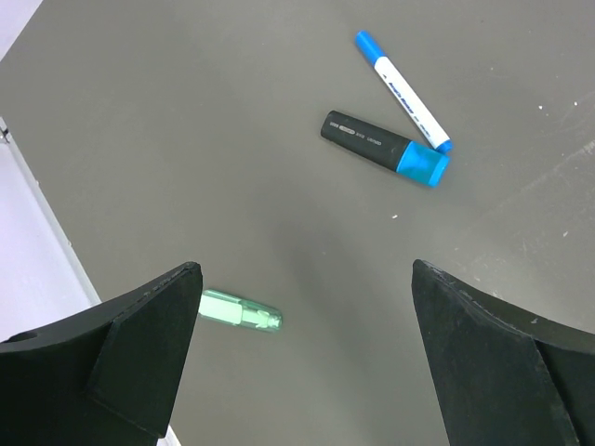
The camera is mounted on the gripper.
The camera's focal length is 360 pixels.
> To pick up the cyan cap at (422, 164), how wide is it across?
3 centimetres
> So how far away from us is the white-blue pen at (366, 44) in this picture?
30 centimetres
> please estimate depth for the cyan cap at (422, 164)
27 centimetres
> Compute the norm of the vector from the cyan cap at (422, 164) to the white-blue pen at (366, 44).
11 centimetres
